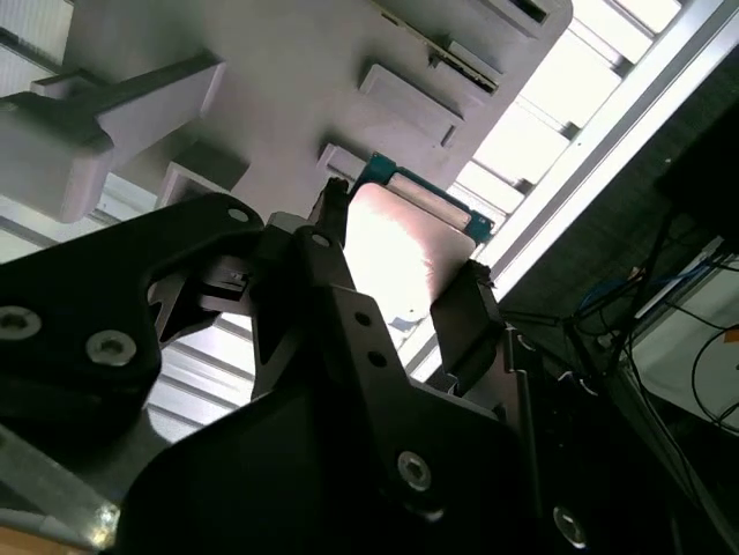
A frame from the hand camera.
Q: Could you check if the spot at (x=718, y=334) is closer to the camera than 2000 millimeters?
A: yes
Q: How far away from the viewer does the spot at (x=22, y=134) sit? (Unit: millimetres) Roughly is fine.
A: 124
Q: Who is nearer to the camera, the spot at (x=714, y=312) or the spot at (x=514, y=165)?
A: spot at (x=514, y=165)
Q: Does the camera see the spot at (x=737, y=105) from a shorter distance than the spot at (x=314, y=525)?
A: no
